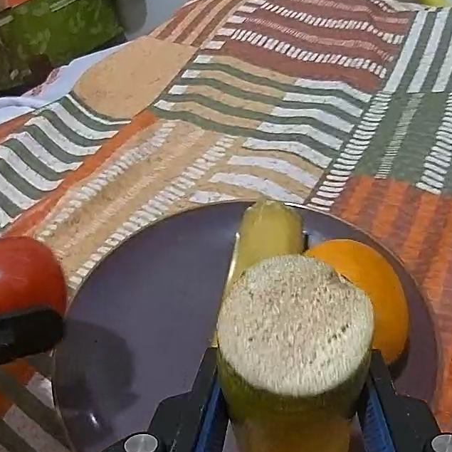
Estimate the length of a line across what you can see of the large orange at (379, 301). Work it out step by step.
Real size: about 5.6 cm
Opposite edges: (334, 240), (407, 339)
Apparent size = sqrt((407 - 334)^2 + (339 - 240)^2) = 123 px
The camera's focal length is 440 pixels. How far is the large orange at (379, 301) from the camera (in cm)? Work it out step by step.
Distance from the camera = focal length * real size / apparent size = 440 * 5.6 / 123 = 20.0 cm
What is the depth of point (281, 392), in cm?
8.1
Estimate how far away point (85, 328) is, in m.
0.216
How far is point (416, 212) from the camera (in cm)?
28.6
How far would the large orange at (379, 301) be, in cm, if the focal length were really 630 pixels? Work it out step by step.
Distance from the camera = focal length * real size / apparent size = 630 * 5.6 / 123 = 28.7 cm
